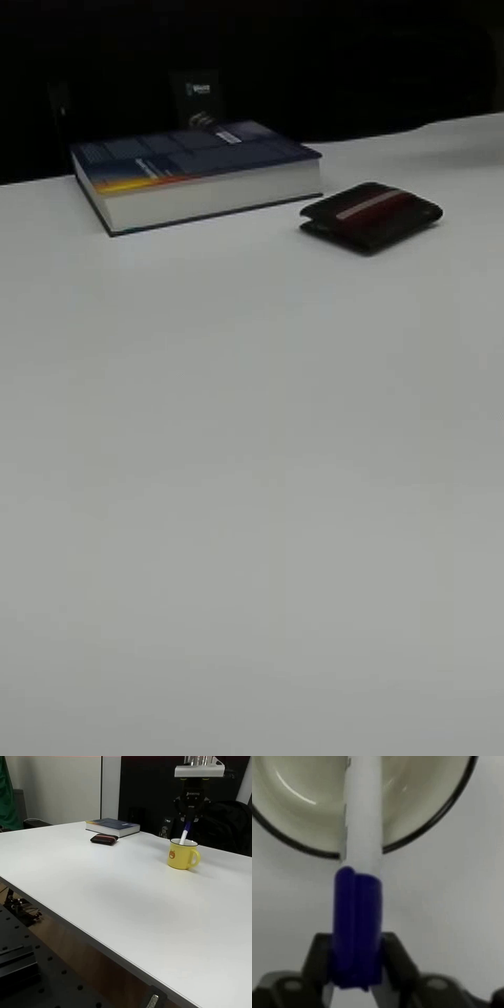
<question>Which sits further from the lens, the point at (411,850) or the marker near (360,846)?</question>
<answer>point at (411,850)</answer>
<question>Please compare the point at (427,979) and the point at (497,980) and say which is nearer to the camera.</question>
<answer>point at (427,979)</answer>
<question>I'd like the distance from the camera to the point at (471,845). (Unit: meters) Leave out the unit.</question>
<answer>0.296</answer>
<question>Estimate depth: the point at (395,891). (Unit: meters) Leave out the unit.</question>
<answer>0.297</answer>
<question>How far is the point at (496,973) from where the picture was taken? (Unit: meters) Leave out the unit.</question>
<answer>0.320</answer>
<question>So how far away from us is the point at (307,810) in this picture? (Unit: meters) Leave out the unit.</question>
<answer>0.272</answer>
